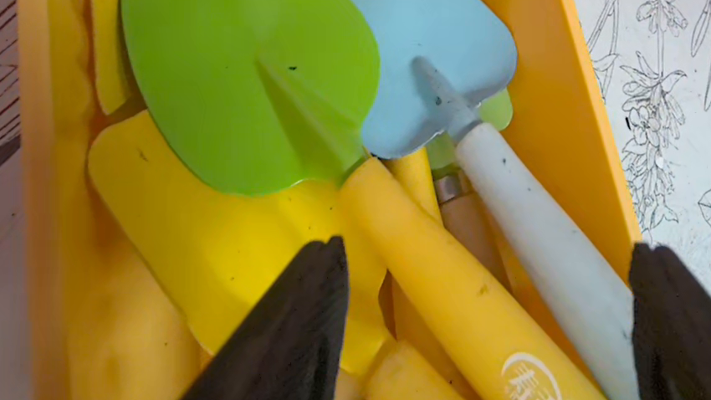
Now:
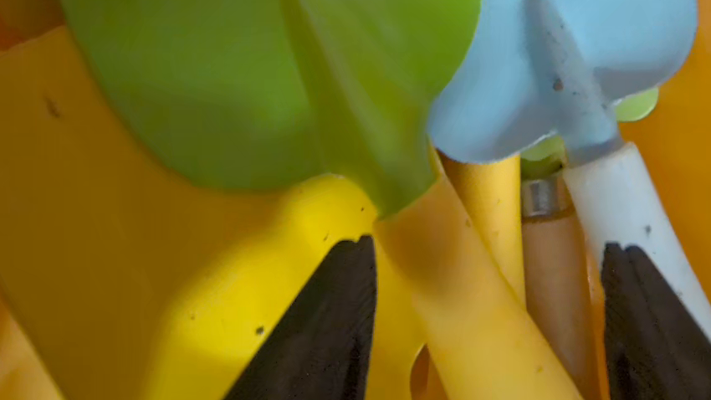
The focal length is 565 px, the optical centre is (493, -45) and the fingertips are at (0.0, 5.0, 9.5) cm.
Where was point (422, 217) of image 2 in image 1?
[371, 190]
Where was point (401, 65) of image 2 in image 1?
[341, 106]
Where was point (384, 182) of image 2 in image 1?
[343, 174]
